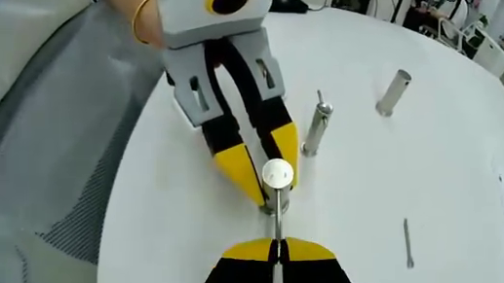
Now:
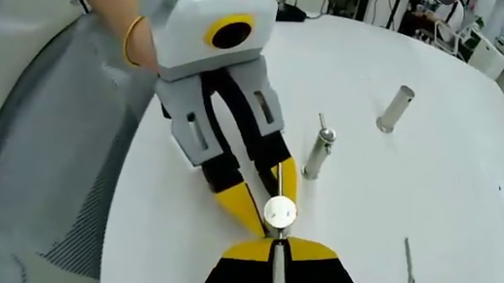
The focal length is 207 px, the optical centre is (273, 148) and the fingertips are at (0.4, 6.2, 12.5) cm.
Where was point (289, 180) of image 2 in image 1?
[289, 148]
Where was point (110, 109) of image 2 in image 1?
[115, 93]
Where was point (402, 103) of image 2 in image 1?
[399, 87]
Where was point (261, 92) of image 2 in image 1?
[263, 60]
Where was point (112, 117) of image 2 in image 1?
[117, 101]
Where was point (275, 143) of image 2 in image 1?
[276, 108]
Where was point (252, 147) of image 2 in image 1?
[253, 113]
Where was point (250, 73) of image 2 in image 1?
[251, 42]
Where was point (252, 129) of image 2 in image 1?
[254, 93]
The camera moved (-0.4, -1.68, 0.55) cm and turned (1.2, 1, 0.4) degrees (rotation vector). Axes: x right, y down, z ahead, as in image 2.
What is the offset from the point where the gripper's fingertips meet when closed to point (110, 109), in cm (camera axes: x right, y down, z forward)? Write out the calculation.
Match in image 1: (115, 93)
Lens distortion: too large to triangulate
Depth ≈ 20.7 cm
Right of the camera ≈ -21.5 cm
Down from the camera ≈ -5.1 cm
From the fingertips = (right, down, depth) - fingertips = (-21.5, -5.1, 20.7) - (0.4, 6.2, 12.5) = (-21.9, -11.3, 8.2) cm
If I closed now, would that point be between the fingertips? no
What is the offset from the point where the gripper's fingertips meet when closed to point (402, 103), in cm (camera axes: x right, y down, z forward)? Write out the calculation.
Match in image 1: (399, 87)
Lens distortion: too large to triangulate
Depth ≈ 19.6 cm
Right of the camera ≈ 14.5 cm
Down from the camera ≈ -5.0 cm
From the fingertips = (right, down, depth) - fingertips = (14.5, -5.0, 19.6) - (0.4, 6.2, 12.5) = (14.1, -11.2, 7.1) cm
If I closed now, would that point be between the fingertips? no
